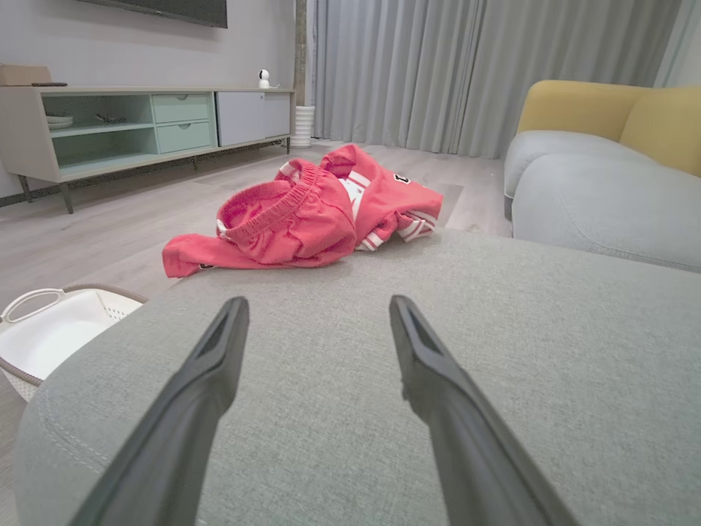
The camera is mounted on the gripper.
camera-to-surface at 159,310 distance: 31.0 cm.
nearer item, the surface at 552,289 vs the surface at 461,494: The surface at 461,494.
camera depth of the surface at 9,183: 149.8 cm.
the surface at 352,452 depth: 19.7 cm.
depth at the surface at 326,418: 21.4 cm.
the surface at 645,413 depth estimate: 22.3 cm.
